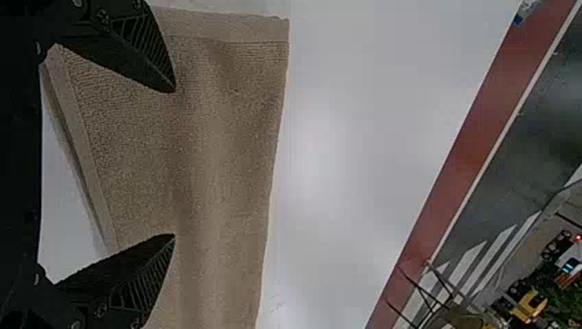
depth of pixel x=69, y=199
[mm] Approximately 220 millimeters.
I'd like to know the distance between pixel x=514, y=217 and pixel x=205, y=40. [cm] It's about 531.1 centimeters.
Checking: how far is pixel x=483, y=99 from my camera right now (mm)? Looks like 2196 millimeters.
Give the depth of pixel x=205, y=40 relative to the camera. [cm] It's about 20.8 centimeters away.
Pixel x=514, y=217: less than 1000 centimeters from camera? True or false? true
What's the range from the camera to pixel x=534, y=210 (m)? I'd estimate 4.711 meters.
